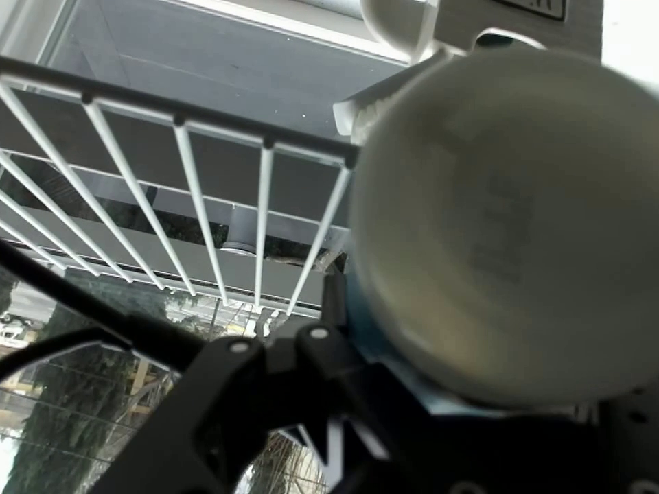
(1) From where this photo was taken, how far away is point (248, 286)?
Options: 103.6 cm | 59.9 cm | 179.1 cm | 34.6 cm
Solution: 34.6 cm
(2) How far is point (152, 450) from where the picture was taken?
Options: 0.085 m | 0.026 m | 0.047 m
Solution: 0.085 m
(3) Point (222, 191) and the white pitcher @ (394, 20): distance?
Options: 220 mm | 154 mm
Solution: 220 mm
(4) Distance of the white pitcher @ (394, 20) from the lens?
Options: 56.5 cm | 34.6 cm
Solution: 34.6 cm
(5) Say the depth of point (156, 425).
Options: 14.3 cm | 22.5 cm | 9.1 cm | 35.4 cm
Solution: 9.1 cm
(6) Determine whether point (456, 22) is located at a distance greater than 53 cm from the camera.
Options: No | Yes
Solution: No
